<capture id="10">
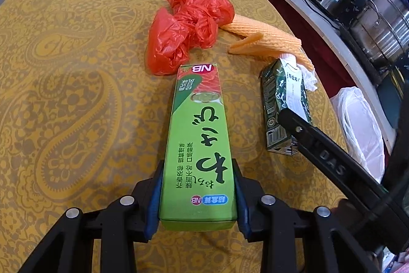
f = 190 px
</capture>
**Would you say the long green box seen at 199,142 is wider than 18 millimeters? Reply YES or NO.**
YES

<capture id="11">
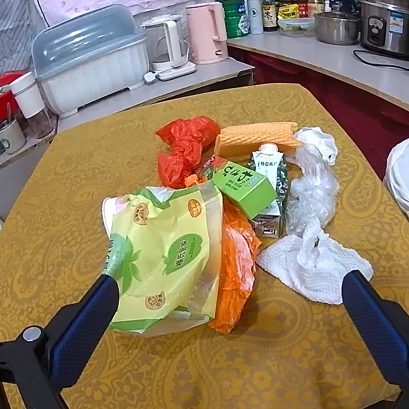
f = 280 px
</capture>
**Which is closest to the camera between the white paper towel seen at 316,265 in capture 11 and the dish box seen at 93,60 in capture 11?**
It's the white paper towel.

